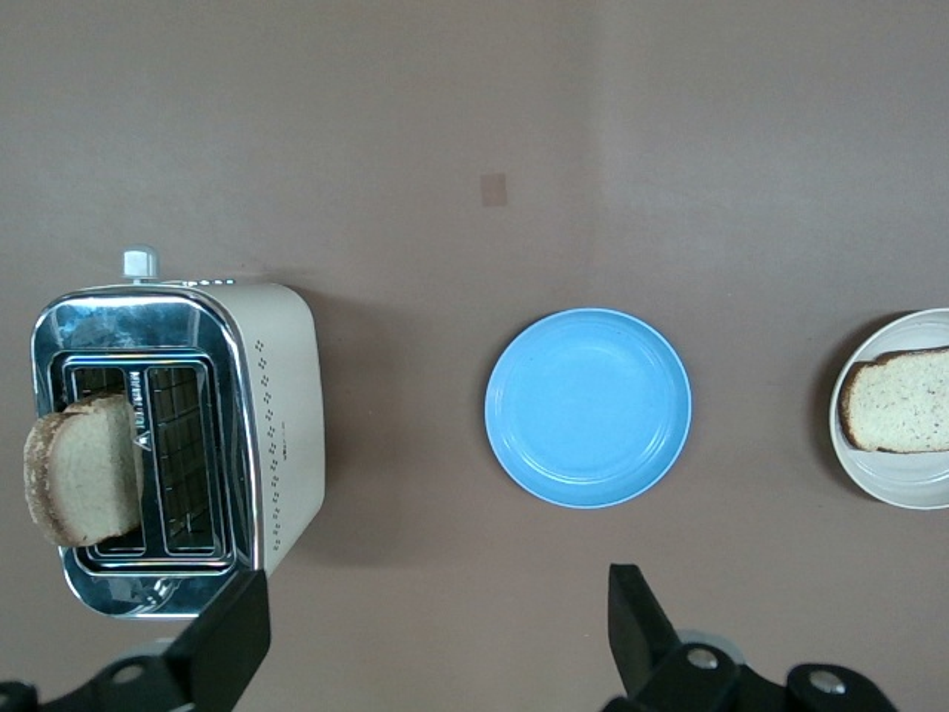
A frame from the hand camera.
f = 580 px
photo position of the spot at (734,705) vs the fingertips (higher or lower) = lower
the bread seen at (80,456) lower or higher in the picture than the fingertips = higher
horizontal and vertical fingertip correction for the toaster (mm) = left 173 / up 44
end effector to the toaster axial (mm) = 232
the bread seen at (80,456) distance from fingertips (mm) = 335
